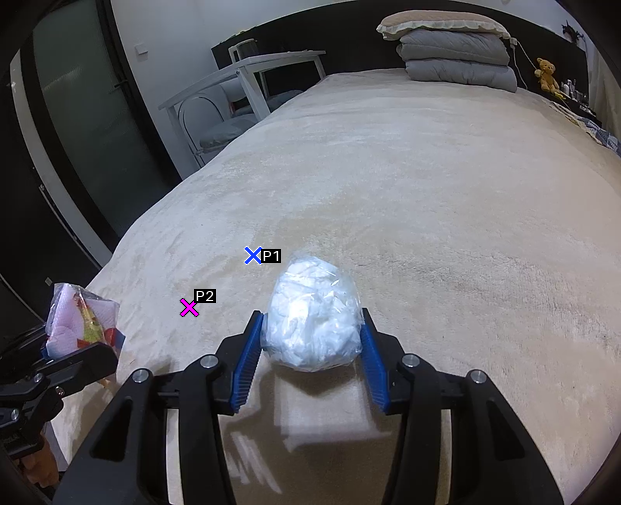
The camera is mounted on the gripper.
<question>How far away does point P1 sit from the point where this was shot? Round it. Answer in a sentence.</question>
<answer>Looking through the camera, point P1 is about 19 cm away.</answer>
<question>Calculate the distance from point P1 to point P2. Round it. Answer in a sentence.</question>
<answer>Going straight from point P1 to point P2 covers 7 cm.</answer>
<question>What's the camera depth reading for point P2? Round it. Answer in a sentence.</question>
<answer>By my estimate, point P2 is 18 cm from the camera.</answer>
